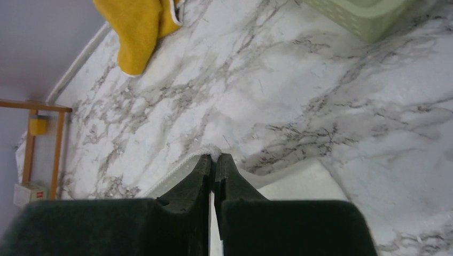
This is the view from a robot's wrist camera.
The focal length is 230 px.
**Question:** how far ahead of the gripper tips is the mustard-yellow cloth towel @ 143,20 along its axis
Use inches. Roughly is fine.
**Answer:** Roughly 11 inches ahead of the tips.

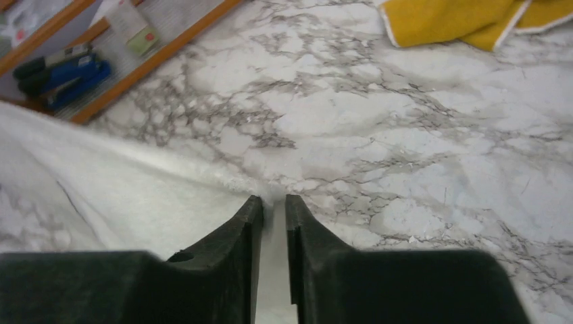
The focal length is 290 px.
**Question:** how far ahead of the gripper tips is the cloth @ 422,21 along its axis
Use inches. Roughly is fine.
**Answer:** Roughly 12 inches ahead of the tips.

